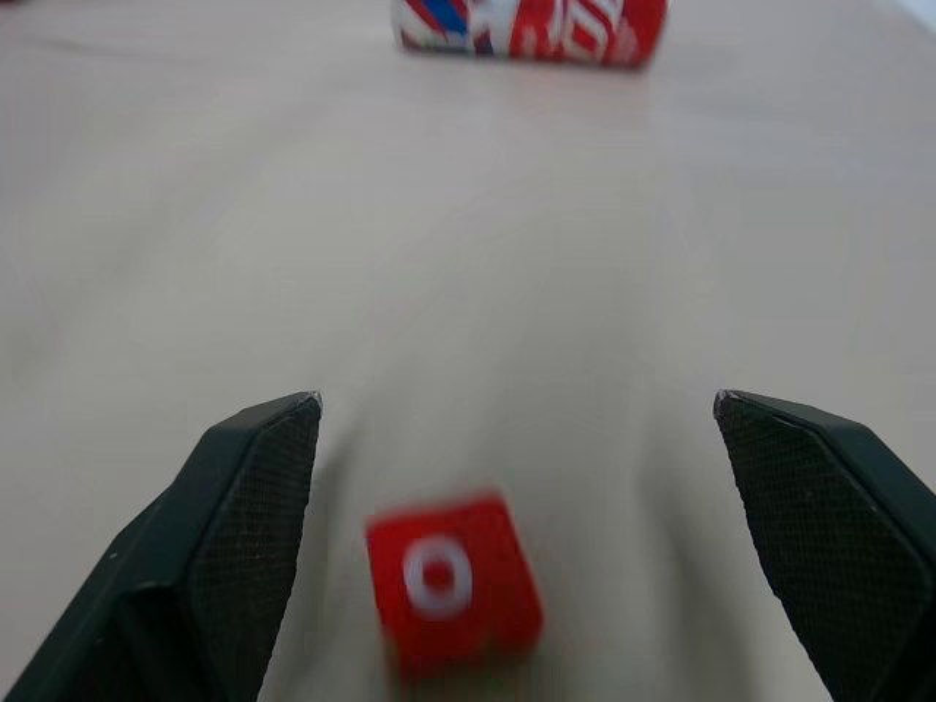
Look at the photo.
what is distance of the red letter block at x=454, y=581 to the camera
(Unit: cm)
Around 9.9 cm.
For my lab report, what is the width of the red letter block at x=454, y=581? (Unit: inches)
Just about 1.1 in.
